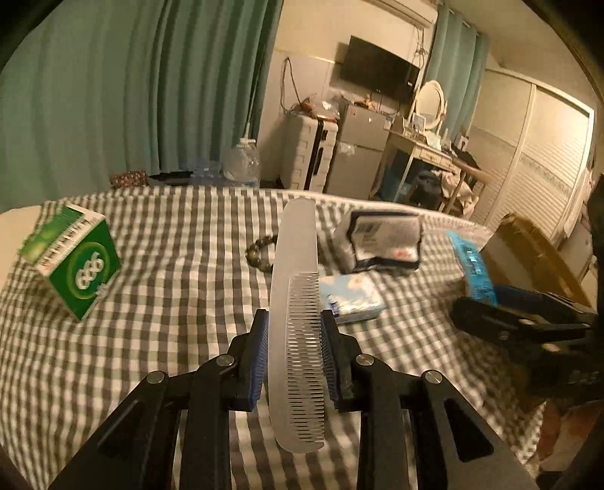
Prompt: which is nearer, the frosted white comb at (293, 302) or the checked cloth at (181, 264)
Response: It's the frosted white comb.

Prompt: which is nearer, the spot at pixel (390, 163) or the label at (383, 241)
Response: It's the label at (383, 241).

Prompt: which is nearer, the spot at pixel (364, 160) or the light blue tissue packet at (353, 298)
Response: It's the light blue tissue packet at (353, 298).

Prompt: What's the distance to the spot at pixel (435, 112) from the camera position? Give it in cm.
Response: Maybe 157 centimeters.

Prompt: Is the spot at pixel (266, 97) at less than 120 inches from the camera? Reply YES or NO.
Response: YES

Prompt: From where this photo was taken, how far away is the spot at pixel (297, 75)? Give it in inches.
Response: About 54 inches from the camera.

